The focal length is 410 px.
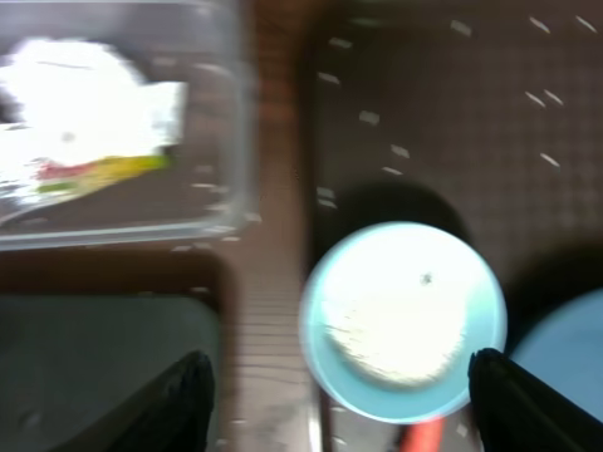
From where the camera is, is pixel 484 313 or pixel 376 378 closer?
pixel 484 313

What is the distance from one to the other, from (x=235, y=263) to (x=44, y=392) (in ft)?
0.502

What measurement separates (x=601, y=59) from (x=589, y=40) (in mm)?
16

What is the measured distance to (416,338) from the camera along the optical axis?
269 mm

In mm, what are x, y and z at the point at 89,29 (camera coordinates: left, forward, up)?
(140, 284, 131)

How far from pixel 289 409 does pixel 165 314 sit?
4.25 inches

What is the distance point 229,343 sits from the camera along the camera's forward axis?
28.7 centimetres

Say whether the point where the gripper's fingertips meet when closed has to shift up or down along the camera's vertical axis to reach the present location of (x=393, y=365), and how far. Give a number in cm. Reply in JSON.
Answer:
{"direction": "down", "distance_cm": 6.1}

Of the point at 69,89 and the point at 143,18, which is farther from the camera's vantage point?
the point at 143,18

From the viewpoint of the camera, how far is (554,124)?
278 millimetres

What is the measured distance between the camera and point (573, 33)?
0.911 ft

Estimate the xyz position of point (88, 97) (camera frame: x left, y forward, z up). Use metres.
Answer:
(0.130, 0.264, 0.079)

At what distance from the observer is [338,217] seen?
283 millimetres

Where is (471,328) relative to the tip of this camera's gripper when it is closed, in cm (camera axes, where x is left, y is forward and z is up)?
(-10.1, 15.6, -3.2)

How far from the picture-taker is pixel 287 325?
0.285 m

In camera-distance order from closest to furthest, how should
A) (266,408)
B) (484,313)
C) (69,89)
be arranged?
(484,313) < (69,89) < (266,408)

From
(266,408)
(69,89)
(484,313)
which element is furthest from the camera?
(266,408)

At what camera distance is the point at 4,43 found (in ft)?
0.939

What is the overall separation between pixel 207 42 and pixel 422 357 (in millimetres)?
259

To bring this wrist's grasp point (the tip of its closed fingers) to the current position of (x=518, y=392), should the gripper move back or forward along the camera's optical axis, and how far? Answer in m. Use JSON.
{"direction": "back", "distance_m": 0.027}

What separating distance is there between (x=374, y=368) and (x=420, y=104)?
186mm

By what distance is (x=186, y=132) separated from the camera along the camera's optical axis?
0.285 m

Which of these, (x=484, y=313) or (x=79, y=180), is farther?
(x=79, y=180)

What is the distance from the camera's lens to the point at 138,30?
0.929ft

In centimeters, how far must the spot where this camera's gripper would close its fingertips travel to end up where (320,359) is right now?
15.6

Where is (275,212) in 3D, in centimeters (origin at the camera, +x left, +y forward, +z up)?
(1.7, 28.5, 0.9)

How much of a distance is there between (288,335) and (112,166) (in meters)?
0.161
